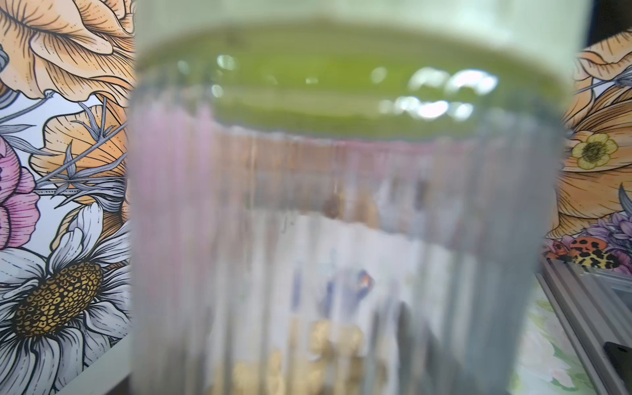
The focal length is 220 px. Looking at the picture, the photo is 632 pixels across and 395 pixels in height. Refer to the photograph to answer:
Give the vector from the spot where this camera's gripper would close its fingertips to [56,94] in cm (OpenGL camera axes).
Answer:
(-35.0, 17.5, -21.1)

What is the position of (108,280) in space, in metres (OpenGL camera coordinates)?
(-0.349, -0.146, -0.385)

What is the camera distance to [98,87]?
0.344 meters

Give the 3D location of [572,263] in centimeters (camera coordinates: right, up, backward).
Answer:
(60.7, -15.7, -51.0)

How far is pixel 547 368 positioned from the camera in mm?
335

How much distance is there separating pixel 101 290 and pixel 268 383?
36.1cm

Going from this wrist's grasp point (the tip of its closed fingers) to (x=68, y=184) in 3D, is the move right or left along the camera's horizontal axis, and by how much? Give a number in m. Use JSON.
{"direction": "left", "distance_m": 0.355}

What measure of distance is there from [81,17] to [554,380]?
84.6 centimetres

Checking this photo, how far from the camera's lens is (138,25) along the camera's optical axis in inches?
14.85

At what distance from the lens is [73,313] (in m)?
0.349

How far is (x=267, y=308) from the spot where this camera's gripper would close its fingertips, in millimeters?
141

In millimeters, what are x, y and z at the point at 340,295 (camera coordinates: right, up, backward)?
(30, -94, -212)

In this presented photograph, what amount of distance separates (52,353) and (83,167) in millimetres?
265

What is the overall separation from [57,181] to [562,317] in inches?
33.77

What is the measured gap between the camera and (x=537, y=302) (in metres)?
0.432

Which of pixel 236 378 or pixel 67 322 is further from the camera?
pixel 67 322

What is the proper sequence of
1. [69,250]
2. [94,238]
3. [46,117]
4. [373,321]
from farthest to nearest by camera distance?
[94,238] → [69,250] → [46,117] → [373,321]

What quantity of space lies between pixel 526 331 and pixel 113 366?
0.699 m

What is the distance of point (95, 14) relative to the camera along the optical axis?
33.2cm

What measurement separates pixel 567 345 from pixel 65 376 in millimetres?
810

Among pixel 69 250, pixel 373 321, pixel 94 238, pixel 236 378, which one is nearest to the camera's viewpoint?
pixel 236 378

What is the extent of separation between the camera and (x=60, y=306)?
0.334 m

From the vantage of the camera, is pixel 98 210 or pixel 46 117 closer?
pixel 46 117

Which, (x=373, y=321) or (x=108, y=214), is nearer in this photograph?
(x=373, y=321)

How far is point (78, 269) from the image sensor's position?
1.140 feet

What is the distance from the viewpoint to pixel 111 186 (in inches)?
14.73

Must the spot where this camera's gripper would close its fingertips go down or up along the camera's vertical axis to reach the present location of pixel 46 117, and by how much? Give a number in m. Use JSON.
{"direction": "up", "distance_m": 0.144}
